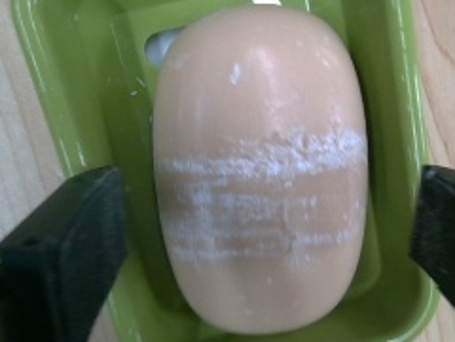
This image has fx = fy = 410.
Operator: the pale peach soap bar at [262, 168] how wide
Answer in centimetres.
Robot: ~5.3 centimetres.
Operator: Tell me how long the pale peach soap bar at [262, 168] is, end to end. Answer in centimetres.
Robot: ~8.4 centimetres.
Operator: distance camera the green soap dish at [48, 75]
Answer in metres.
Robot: ~0.092 metres.
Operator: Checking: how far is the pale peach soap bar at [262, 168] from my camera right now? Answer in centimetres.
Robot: ~8.6 centimetres.
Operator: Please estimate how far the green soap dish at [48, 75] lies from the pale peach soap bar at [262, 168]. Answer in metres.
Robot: ~0.053 metres.
